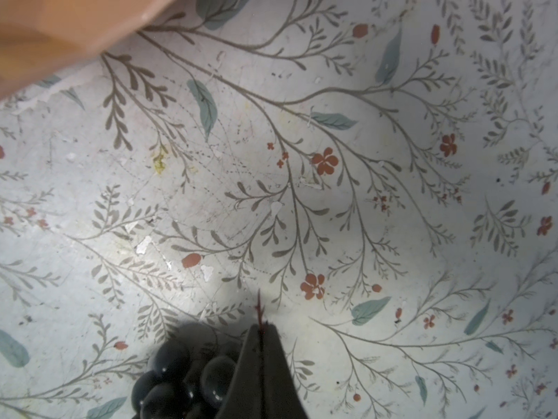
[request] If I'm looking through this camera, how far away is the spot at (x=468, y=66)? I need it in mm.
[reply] 155 mm
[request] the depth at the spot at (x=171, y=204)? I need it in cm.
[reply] 12.1 cm
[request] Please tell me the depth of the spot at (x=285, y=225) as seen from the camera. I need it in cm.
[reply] 14.3 cm
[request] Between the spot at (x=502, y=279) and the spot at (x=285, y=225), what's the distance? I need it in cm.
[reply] 20.0 cm
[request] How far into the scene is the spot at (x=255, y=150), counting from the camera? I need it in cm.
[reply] 12.8 cm
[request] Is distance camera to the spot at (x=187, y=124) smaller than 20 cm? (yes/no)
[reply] yes
